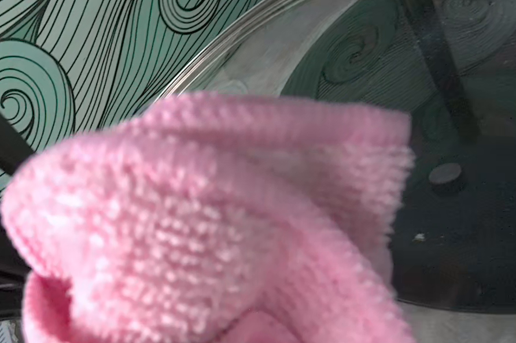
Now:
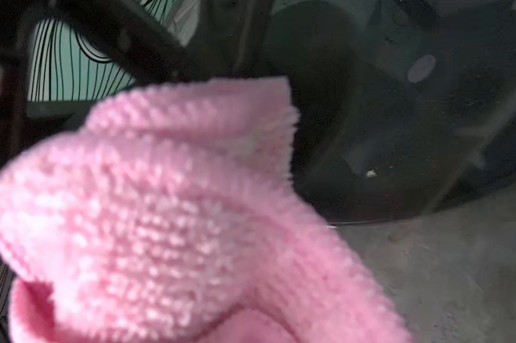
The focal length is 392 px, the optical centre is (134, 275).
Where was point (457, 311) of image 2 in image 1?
out of view
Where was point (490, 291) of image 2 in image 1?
out of view
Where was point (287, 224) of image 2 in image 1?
moved
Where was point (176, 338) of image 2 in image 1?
moved
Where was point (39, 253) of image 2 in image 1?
moved
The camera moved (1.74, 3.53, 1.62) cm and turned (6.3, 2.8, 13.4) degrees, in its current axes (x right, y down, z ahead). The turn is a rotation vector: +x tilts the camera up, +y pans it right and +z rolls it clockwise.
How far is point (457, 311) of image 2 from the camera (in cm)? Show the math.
Match in image 1: out of view, so can't triangulate
Estimated depth ≈ 26.9 cm
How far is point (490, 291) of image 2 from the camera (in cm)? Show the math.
Match in image 1: out of view, so can't triangulate
Estimated depth ≈ 26.1 cm
